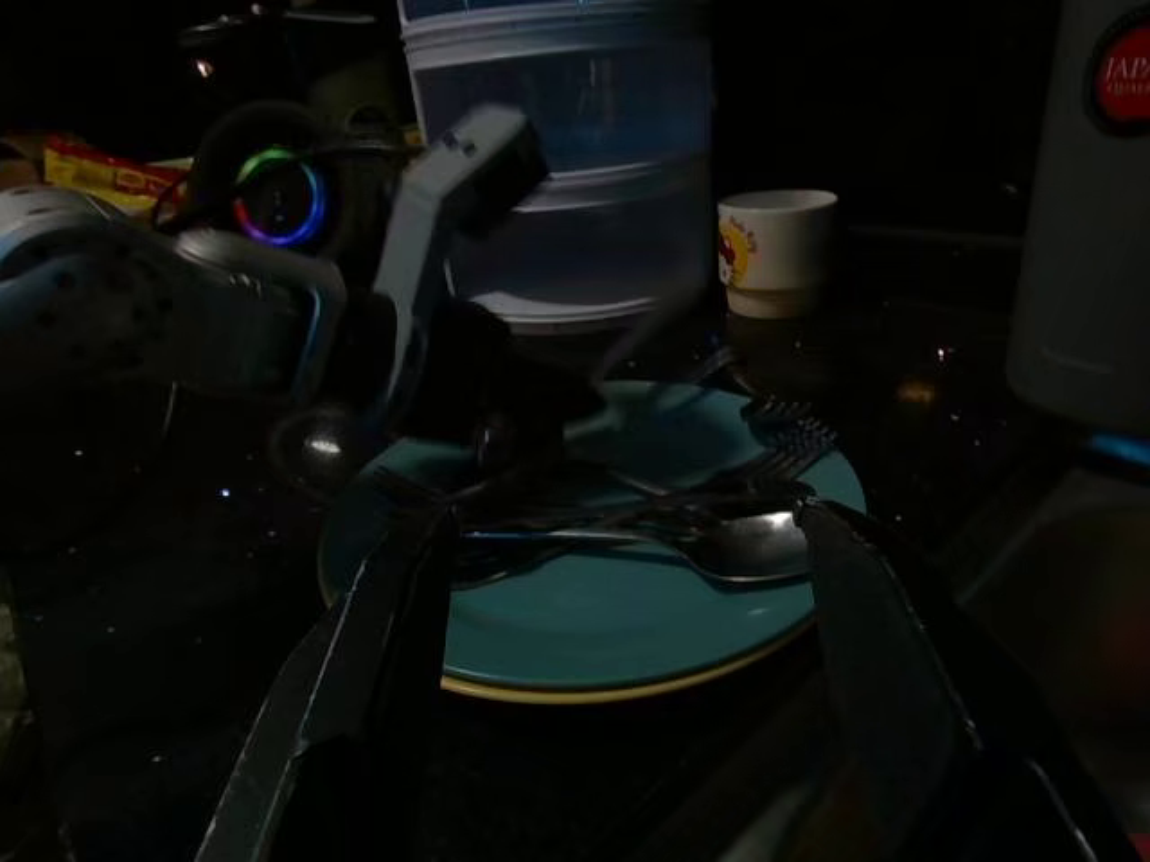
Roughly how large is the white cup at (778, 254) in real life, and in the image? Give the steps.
Physical size ≈ 7.8 cm
Endpoints: (719, 254), (829, 254)
Size in pixels = 829 − 719 = 110 px
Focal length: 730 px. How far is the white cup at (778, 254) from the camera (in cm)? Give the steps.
Depth = focal length × physical size ÷ size in pixels = 730 × 7.8 ÷ 110 = 51.8 cm
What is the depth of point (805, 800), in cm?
22.2
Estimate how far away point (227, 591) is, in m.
0.29
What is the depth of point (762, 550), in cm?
25.7
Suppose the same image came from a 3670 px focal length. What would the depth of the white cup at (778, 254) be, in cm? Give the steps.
Depth = focal length × physical size ÷ size in pixels = 3670 × 7.8 ÷ 110 = 260.2 cm
